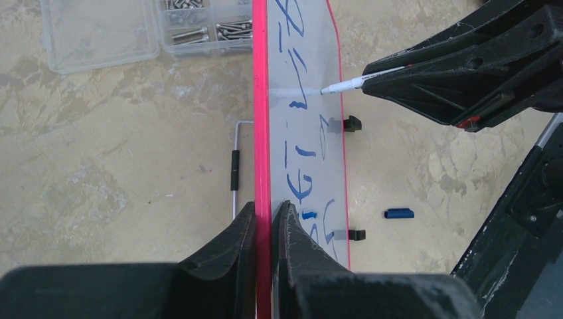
Has the spot at pixel column 504, row 175 got more than 90 centimeters of space between it and the camera? True or false?

False.

What's the depth to the spot at pixel column 324, row 134?

Looking through the camera, the spot at pixel column 324, row 134 is about 26.7 centimeters away.

please estimate depth for the spot at pixel column 419, row 218

The spot at pixel column 419, row 218 has a depth from the camera of 41.8 centimeters.

